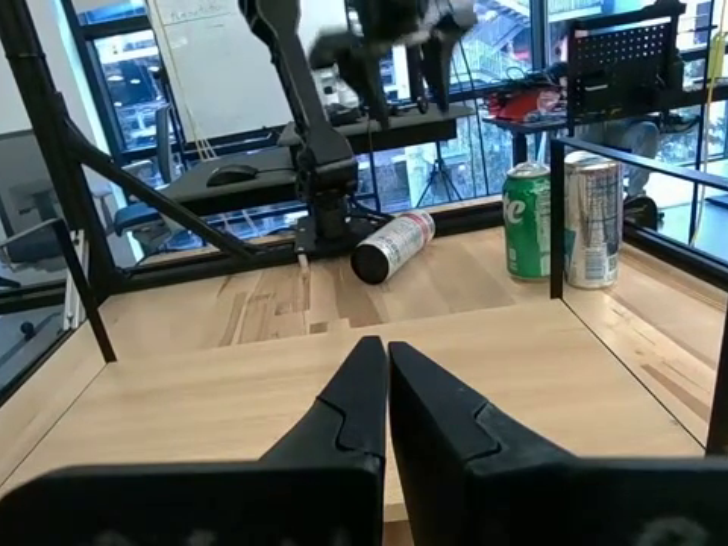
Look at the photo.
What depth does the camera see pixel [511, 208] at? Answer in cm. Pixel [511, 208] sits about 54.6 centimetres away.
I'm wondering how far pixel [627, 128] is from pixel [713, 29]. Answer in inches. Best guess: 24.0 inches.
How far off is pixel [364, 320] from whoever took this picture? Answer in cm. Around 54.6 centimetres.
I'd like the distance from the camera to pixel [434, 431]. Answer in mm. I'd estimate 69 millimetres.
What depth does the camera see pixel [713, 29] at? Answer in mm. 2599 millimetres or so.
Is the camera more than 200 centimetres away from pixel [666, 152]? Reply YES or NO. YES
